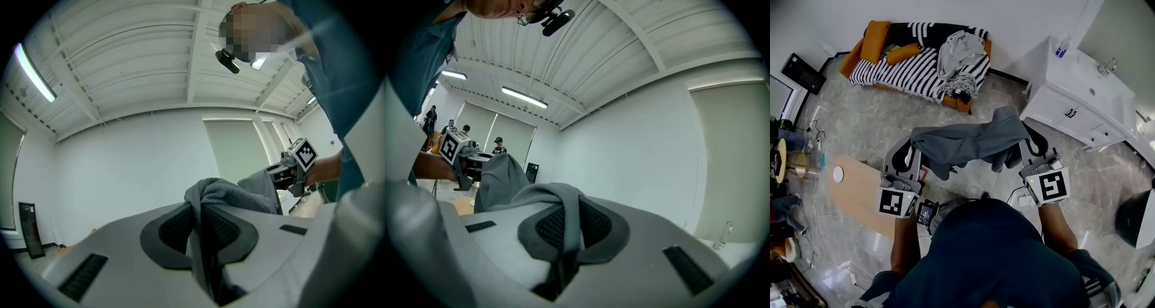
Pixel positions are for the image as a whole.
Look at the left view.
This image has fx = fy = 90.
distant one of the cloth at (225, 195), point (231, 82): point (231, 82)
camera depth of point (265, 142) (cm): 194.9
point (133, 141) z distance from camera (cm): 138.2
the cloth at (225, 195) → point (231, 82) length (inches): 82.8
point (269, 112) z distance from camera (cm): 231.0
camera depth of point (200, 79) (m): 1.316
